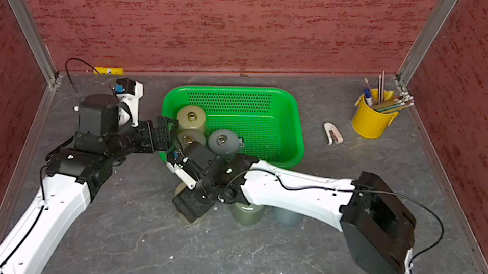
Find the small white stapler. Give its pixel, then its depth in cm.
(329, 128), 107.2 cm
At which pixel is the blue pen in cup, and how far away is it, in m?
(367, 93), 1.032 m
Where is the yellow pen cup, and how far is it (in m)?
(373, 120), 1.031 m
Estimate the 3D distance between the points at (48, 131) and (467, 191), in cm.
118.1
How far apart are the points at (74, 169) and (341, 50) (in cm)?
93.7
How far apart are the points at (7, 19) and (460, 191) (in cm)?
132.4
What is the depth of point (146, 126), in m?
0.70
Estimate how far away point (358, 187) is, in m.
0.52
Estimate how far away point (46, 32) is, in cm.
114.4
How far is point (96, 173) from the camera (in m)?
0.57
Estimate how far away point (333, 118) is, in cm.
113.2
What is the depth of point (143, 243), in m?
0.88
